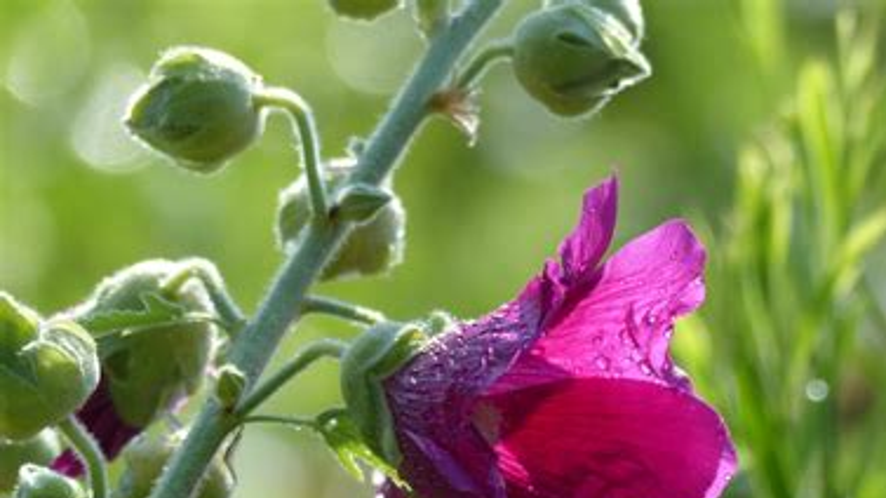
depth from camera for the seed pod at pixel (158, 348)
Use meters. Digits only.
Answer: 0.580
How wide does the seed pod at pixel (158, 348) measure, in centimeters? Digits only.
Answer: 1.7
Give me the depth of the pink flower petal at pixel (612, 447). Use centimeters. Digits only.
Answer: 56.5
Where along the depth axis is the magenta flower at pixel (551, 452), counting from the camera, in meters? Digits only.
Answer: 0.566
